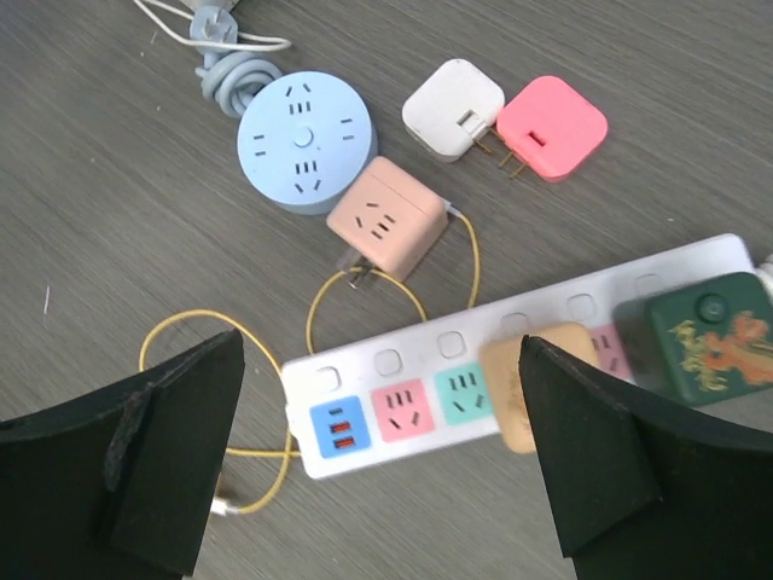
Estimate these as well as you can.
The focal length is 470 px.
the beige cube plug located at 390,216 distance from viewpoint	29 cm
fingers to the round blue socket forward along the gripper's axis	22 cm
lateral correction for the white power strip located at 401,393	right
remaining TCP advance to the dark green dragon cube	5 cm
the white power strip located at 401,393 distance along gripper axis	6 cm
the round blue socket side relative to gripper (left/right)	left
